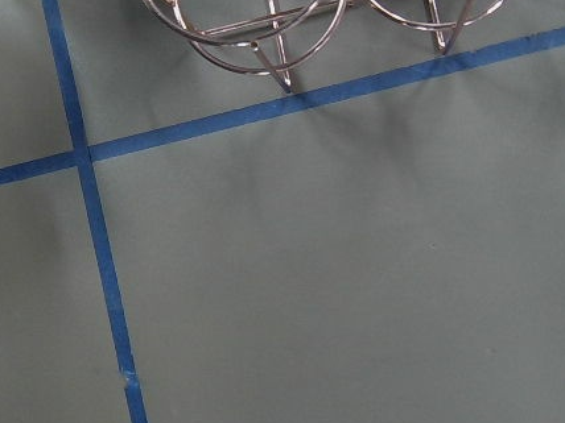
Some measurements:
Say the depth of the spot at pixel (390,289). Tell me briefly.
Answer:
It's about 13.7in away.
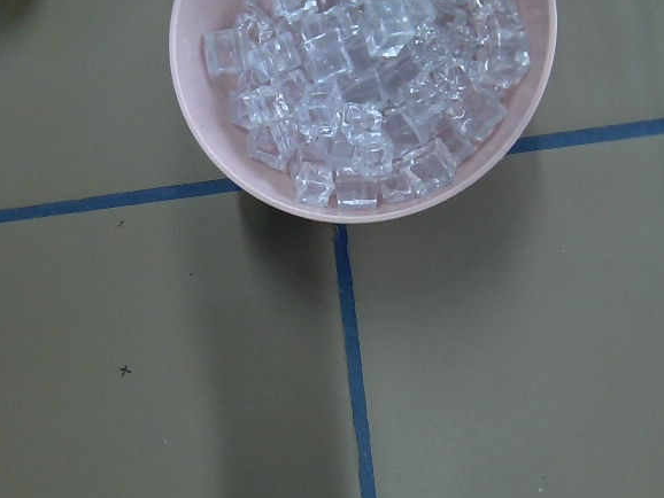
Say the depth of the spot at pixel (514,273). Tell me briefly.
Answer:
It's about 14.0in away.
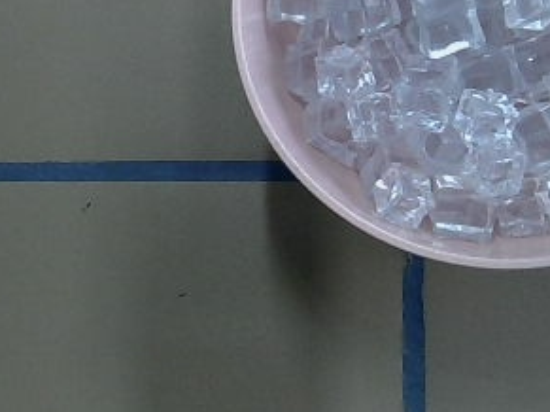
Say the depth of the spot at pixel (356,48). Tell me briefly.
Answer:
It's about 14.4in away.
